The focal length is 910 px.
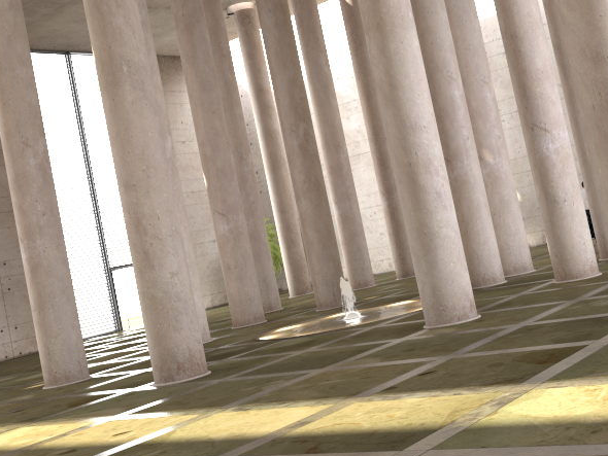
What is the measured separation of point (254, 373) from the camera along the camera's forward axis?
12.8m

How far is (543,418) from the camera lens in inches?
257

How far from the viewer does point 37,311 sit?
17.1 m

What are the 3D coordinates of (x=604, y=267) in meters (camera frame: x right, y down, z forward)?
(5.91, 0.77, 17.78)

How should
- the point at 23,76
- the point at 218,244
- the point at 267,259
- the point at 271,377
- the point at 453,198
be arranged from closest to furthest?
1. the point at 271,377
2. the point at 23,76
3. the point at 453,198
4. the point at 218,244
5. the point at 267,259

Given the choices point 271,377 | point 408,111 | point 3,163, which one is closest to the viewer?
point 271,377

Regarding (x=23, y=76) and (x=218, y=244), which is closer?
(x=23, y=76)

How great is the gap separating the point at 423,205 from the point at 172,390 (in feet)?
14.6

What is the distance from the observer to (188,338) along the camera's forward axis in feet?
44.9

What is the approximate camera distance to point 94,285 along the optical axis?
33.3 meters

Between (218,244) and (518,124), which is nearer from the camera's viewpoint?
(218,244)

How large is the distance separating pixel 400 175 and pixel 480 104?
24.8ft

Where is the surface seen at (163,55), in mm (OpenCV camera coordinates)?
(-5755, -7096, 37432)

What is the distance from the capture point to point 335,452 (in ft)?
22.6

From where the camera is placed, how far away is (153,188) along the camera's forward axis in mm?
13697

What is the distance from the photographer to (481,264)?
1900 cm

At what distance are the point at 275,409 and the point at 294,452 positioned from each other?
7.28 ft

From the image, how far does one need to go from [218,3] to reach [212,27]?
792 millimetres

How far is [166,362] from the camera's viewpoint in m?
13.6

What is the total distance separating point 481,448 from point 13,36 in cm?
1389

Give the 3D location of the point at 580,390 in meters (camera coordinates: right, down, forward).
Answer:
(2.17, 1.28, 7.16)

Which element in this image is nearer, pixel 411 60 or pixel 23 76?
pixel 411 60

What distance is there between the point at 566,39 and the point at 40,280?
10.7 meters
